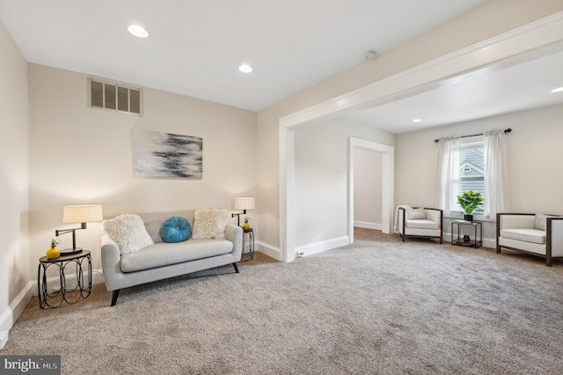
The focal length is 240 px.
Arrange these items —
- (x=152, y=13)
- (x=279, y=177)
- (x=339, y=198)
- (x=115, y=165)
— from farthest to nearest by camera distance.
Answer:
1. (x=339, y=198)
2. (x=279, y=177)
3. (x=115, y=165)
4. (x=152, y=13)

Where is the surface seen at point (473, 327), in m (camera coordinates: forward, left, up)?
(2.06, -1.65, -1.20)

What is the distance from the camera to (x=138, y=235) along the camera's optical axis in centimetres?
289

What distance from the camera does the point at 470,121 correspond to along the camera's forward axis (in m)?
5.18

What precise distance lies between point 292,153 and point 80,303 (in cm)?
323

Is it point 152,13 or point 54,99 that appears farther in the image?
point 54,99

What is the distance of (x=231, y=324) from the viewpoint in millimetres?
2137

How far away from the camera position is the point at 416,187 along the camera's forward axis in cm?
603

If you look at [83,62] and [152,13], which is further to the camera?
[83,62]

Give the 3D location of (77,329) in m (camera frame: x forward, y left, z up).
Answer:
(2.06, 1.75, -1.22)

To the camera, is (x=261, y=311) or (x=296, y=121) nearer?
(x=261, y=311)

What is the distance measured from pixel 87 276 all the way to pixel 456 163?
698 centimetres

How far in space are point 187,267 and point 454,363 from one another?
268 centimetres

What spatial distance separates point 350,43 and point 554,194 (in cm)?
473

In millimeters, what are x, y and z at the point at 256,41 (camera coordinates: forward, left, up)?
(2408, 251, 1458)

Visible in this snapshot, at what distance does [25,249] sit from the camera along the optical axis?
8.61 ft

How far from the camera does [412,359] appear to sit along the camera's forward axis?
1.68 m

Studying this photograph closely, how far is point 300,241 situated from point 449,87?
3295 millimetres

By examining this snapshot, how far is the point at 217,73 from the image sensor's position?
9.98 ft

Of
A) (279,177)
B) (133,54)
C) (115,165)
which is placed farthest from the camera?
(279,177)

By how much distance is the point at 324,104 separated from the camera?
3.22 m

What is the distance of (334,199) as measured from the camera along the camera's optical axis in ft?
15.7

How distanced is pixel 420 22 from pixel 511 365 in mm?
2693
